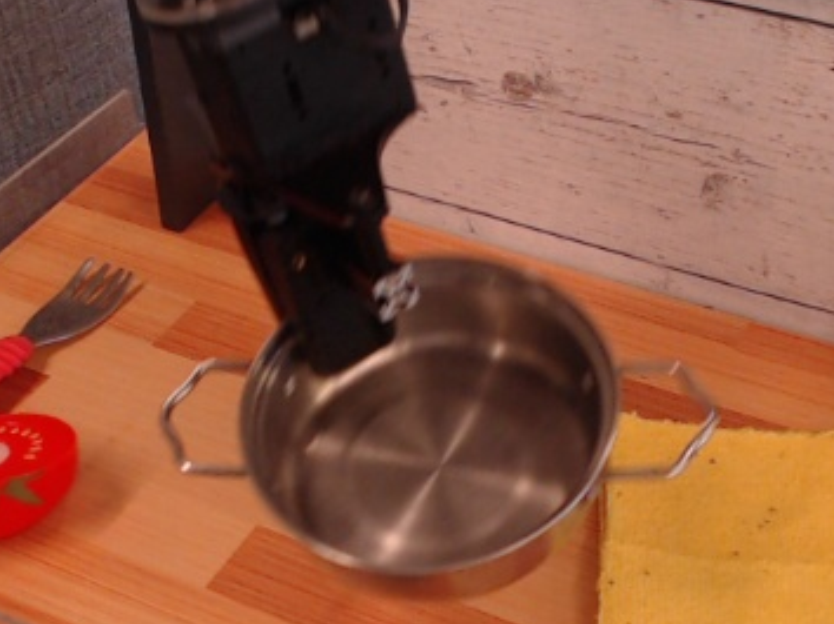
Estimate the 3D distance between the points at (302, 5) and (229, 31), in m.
0.019
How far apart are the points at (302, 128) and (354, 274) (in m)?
0.039
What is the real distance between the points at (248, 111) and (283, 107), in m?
0.009
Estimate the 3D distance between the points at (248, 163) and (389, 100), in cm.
3.9
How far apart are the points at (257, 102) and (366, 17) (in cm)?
3.4
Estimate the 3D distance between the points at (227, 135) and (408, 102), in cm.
4.6
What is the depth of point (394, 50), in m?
0.355
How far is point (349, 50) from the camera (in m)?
0.349
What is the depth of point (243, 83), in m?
0.339
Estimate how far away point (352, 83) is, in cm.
35.3
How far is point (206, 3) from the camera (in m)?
0.322
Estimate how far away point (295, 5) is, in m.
0.337
